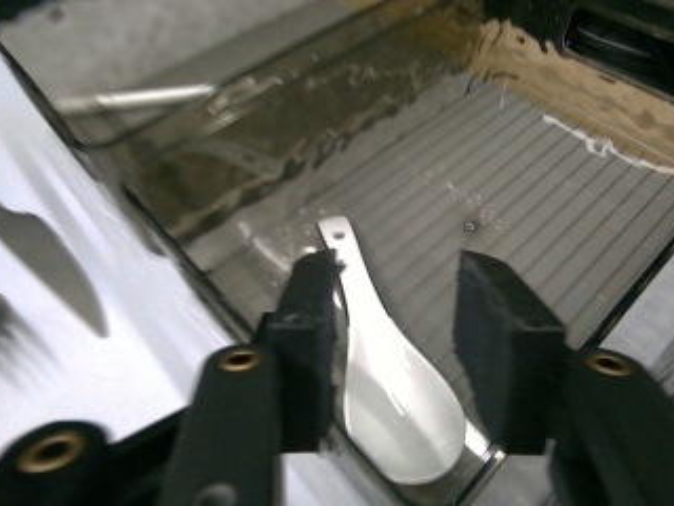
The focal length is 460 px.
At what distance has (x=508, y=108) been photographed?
0.957ft

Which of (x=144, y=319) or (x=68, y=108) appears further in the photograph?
(x=68, y=108)

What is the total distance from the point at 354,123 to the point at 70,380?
0.633 ft

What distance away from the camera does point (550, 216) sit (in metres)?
0.240

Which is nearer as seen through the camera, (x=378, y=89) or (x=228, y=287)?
(x=228, y=287)

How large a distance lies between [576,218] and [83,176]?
28.4cm

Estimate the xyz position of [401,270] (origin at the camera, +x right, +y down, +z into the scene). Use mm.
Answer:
(32, 9, 226)

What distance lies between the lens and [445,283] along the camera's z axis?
22.0cm

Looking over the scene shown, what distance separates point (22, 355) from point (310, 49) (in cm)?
19.4

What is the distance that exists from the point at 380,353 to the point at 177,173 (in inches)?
4.71

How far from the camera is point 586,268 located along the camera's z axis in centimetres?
22.0

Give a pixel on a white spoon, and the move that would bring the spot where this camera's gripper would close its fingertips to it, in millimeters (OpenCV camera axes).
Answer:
(394,393), offset (10, 48, 66)

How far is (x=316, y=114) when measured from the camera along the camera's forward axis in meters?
0.239

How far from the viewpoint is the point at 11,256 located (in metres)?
0.247

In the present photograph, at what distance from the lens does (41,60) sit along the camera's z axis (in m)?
0.283

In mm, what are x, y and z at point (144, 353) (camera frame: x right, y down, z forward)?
(-87, 45, 210)

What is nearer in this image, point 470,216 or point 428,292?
point 428,292

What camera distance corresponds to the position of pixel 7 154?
294mm
